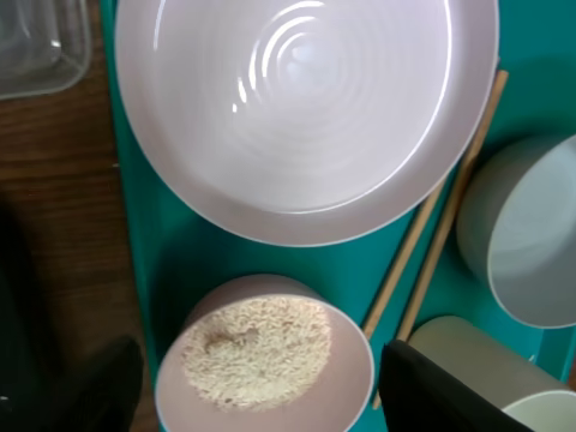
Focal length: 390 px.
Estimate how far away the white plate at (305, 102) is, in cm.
20.2
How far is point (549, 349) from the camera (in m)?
0.296
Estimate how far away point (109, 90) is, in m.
0.193
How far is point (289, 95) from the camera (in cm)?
20.5
